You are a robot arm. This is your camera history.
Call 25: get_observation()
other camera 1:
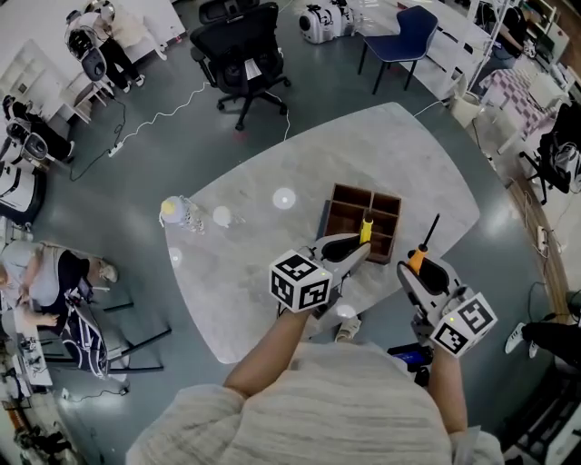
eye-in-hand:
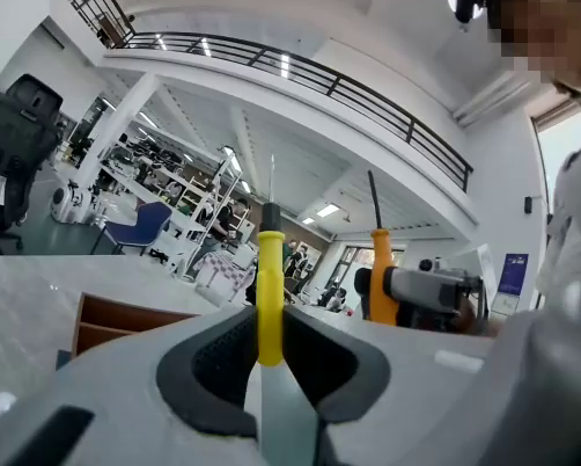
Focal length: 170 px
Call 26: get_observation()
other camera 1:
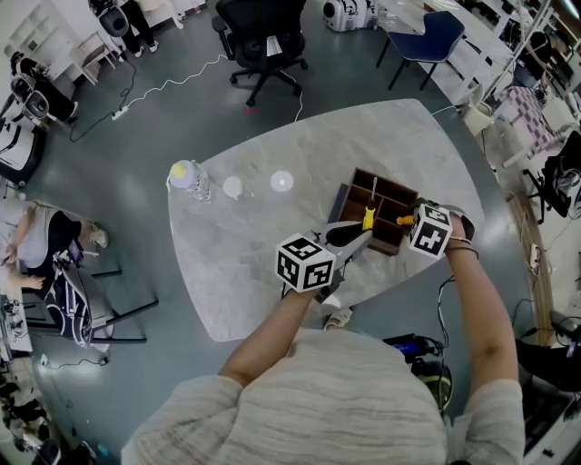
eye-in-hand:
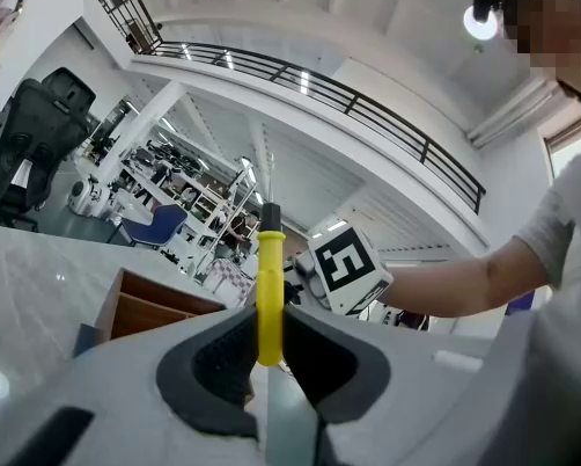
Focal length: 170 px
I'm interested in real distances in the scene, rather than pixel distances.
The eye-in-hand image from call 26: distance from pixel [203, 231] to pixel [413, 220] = 10.4 feet
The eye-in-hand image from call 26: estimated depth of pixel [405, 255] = 12.1 feet
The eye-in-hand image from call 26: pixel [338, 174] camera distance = 9.3 feet
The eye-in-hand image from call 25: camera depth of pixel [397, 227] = 12.0 feet
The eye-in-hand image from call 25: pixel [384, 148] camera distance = 6.1 feet
